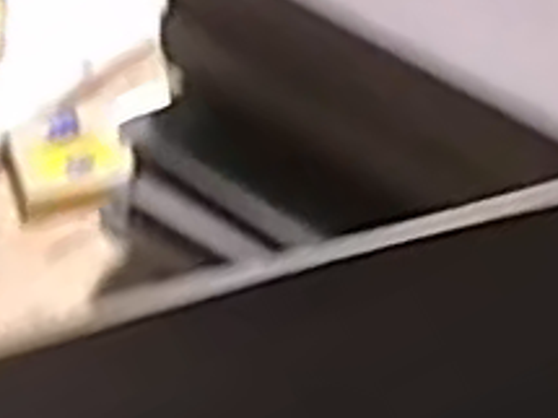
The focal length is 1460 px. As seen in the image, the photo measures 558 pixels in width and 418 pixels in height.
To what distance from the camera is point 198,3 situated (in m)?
0.796

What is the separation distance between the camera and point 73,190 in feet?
2.953

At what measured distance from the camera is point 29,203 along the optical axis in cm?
90.0

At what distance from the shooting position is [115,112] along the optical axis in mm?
946

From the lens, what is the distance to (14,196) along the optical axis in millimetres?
906

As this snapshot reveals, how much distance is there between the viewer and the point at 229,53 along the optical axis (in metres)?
0.806

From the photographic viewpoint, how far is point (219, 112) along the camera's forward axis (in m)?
0.832

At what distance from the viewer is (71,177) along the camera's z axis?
2.957 ft
